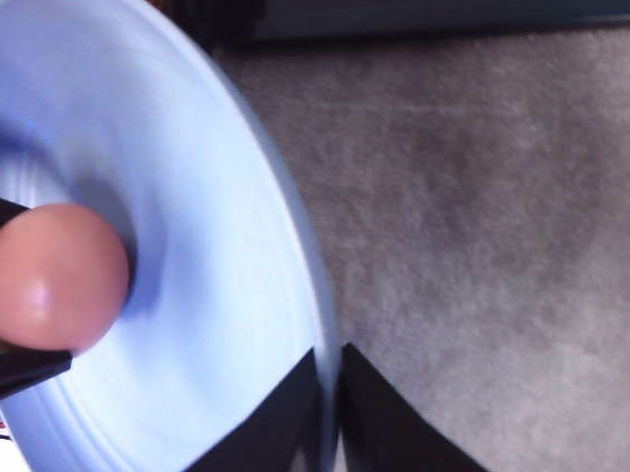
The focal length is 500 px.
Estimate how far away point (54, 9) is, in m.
0.138
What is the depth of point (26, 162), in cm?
19.2
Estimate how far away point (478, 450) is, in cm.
18.6
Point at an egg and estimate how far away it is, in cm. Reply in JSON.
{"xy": [51, 276], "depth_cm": 15.6}
